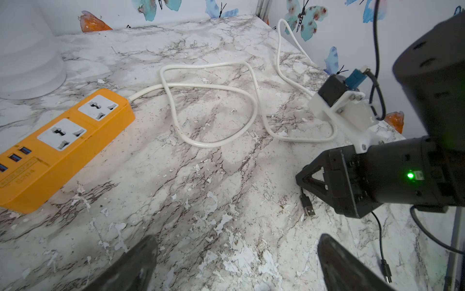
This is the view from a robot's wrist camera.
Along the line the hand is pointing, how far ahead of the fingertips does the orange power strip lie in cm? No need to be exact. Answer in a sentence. Measured along the approach axis, the fingertips are short of the orange power strip by 9 cm.
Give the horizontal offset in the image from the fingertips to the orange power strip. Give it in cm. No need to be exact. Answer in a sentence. With respect to the gripper tips, the lateral displacement of the orange power strip is 21 cm left.
